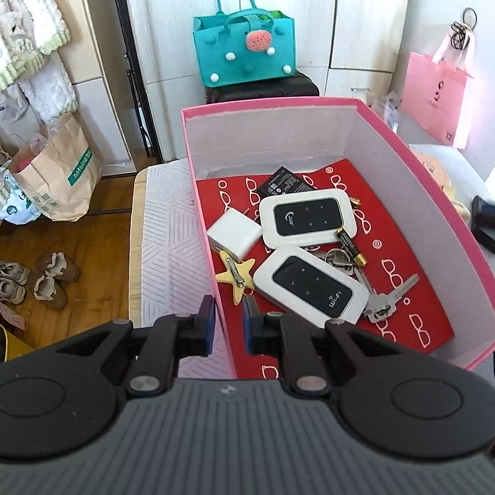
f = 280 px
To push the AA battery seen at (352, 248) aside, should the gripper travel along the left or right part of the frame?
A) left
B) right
B) right
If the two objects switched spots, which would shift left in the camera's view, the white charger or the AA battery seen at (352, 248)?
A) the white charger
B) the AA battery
B) the AA battery
